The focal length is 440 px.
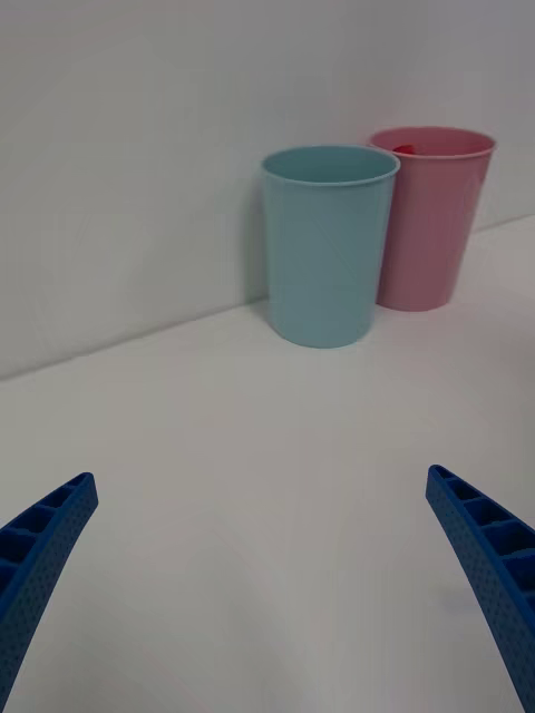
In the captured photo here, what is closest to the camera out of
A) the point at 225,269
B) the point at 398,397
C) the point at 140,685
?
the point at 140,685

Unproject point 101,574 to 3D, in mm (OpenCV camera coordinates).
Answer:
(-135, 177, 357)

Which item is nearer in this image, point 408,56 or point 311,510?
point 311,510

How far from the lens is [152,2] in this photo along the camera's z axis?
0.432 meters

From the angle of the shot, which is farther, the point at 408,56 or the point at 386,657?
the point at 408,56

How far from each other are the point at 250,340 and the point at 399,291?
0.230 meters

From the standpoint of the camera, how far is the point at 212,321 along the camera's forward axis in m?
0.649

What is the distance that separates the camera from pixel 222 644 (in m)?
0.311

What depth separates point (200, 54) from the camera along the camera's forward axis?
472mm

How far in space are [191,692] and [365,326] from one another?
443 mm

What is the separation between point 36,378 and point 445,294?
1.900ft

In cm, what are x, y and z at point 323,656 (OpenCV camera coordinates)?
(4.0, 20.7, 30.1)

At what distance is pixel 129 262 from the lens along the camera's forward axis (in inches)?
21.87

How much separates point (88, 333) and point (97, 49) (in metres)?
0.319

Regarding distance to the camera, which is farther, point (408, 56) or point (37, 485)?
point (408, 56)

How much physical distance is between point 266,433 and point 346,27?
1.624 ft

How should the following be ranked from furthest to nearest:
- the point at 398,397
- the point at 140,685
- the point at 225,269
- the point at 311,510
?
the point at 225,269 → the point at 398,397 → the point at 311,510 → the point at 140,685

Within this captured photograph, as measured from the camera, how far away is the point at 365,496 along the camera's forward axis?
40.0cm

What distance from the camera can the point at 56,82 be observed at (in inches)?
16.90

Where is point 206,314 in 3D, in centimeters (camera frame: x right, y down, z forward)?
(-8.8, -6.6, 65.2)

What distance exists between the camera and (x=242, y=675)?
0.295 metres

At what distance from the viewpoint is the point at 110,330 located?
0.592 metres

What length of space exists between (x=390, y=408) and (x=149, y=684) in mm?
335
